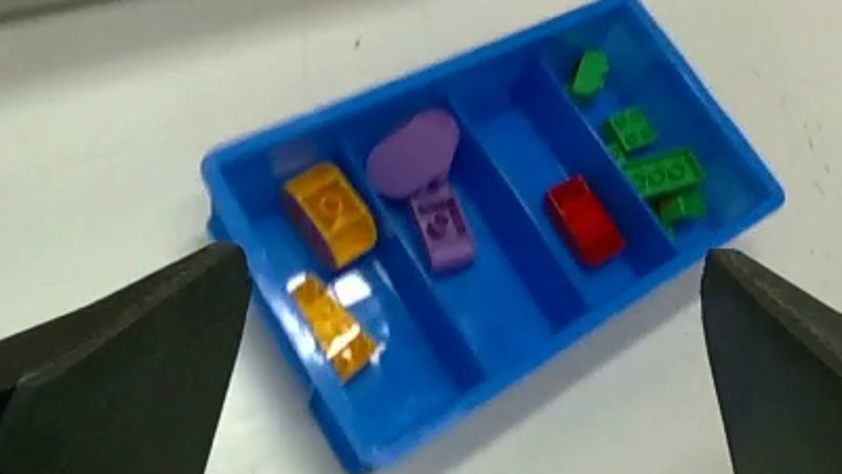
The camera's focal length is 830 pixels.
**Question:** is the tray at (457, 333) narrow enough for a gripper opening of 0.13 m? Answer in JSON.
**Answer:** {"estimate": false}

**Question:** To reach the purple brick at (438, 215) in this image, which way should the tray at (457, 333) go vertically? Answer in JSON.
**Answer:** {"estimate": "up"}

